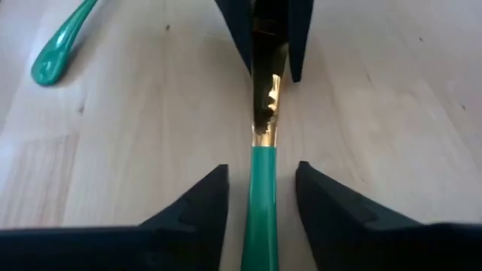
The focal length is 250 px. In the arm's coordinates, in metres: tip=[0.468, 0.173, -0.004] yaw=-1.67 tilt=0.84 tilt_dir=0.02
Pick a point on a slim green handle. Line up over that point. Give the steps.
Slim green handle: pixel (263, 187)
Going straight down, the gripper lands at: (264, 177)
Offset right in the picture: about 0.001 m
Offset up in the picture: about -0.006 m
Picture right, in the arm's axes = (cos(yaw), sin(yaw)) = (cos(-1.67), sin(-1.67)) = (-0.099, -0.995)
Picture up, in the arm's axes = (-sin(yaw), cos(yaw)) = (0.995, -0.099)
Move = offset right * picture right + offset up * picture up = 0.001 * (-0.099, -0.995) + (-0.006) * (0.995, -0.099) = (-0.006, 0.000) m
New position = tip + move = (0.468, 0.173) + (-0.006, 0.000) = (0.462, 0.173) m
Distance to move = sqrt((-0.006)^2 + 0.000^2) = 0.006 m
Lined up to begin with (within 0.02 m)? 0.006 < 0.02, so yes
